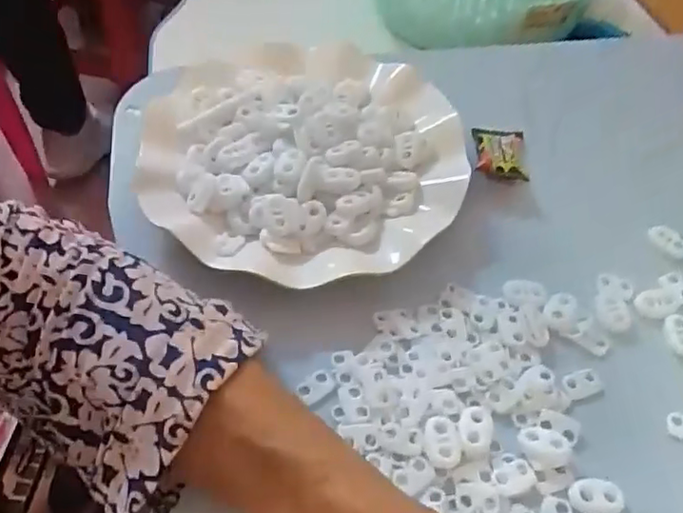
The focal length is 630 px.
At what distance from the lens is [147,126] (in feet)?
1.226

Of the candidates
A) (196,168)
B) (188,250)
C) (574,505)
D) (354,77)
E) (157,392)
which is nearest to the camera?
(157,392)

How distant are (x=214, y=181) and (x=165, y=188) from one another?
0.092 ft

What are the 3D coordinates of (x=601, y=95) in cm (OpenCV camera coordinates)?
(17.8, -11.1, 44.3)

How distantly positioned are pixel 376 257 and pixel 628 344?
0.131m

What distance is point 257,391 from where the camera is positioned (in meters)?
0.241

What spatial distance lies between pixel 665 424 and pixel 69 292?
0.271 meters

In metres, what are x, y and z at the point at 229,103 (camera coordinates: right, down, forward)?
(-0.069, -0.094, 0.378)

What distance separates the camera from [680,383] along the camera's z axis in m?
0.312

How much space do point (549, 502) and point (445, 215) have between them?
145 mm

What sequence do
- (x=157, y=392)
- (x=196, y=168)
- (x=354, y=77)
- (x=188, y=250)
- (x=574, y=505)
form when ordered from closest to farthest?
1. (x=157, y=392)
2. (x=574, y=505)
3. (x=188, y=250)
4. (x=196, y=168)
5. (x=354, y=77)

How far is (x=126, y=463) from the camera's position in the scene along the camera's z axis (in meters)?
0.237

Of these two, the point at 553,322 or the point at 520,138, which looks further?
the point at 520,138

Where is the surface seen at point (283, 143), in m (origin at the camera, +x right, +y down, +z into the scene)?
(-0.033, -0.065, 0.357)

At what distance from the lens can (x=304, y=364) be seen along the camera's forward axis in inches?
12.00

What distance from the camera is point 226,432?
229 mm

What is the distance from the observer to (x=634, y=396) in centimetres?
30.8

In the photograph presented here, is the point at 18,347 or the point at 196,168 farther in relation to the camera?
the point at 196,168

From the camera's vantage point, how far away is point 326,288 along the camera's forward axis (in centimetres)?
30.5

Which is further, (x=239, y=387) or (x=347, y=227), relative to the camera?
(x=347, y=227)

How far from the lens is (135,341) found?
0.244 metres

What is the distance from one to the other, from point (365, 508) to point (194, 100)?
0.259m

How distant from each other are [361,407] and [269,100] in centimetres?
19.6
